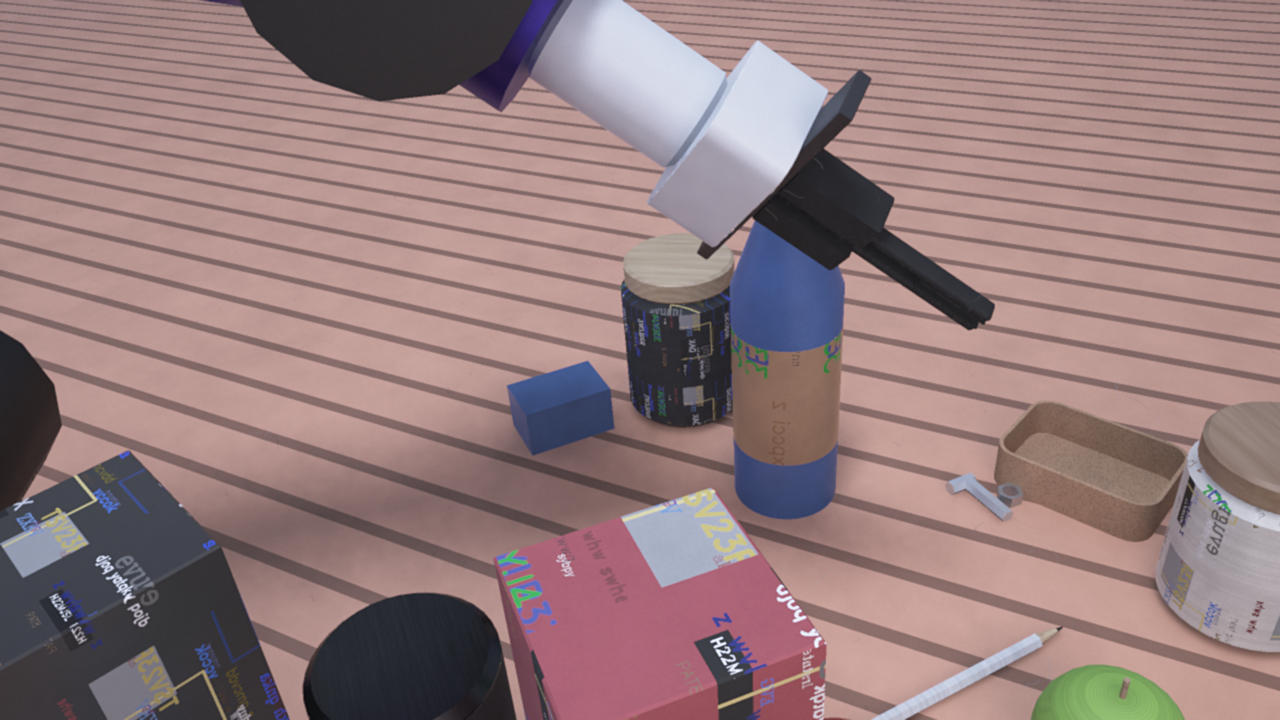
<question>For this image, determine the depth of the hex key at x=980, y=495.
A. 59.0 centimetres
B. 129.5 centimetres</question>
<answer>A</answer>
<question>What depth does the camera see the block at x=561, y=407 at?
A. 65.0 centimetres
B. 95.0 centimetres</question>
<answer>A</answer>
<question>Where along the depth axis is the tray at x=1094, y=463, counting from the camera?
A. 31.0 centimetres
B. 120.2 centimetres
C. 61.1 centimetres</question>
<answer>C</answer>
